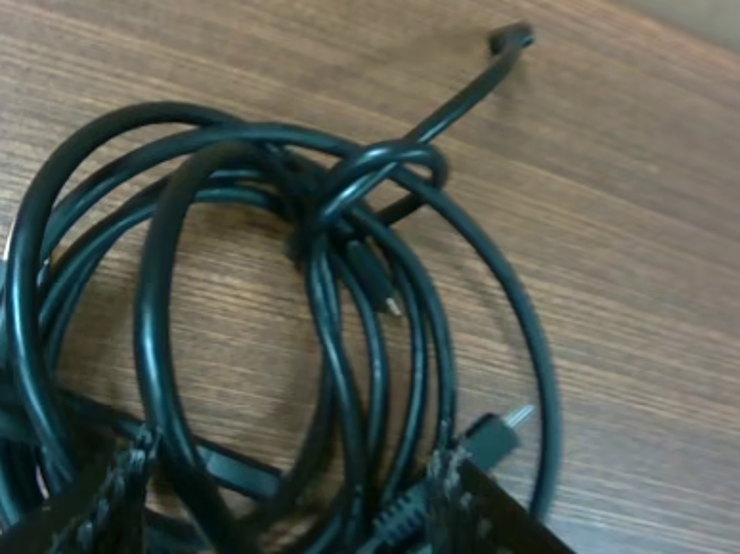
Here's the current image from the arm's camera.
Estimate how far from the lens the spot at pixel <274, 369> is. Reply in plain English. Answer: From the lens, the spot at pixel <274, 369> is about 18.7 cm away.
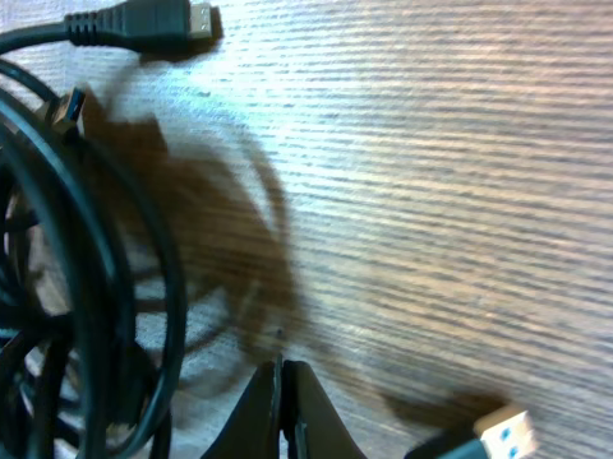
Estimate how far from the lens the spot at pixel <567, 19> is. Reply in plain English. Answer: From the lens, the spot at pixel <567, 19> is about 9.5 cm away.
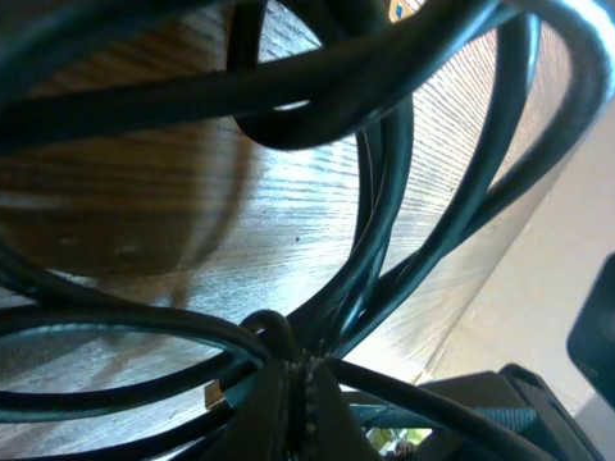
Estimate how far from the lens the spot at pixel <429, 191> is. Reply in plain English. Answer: From the lens, the spot at pixel <429, 191> is about 24.0 cm away.
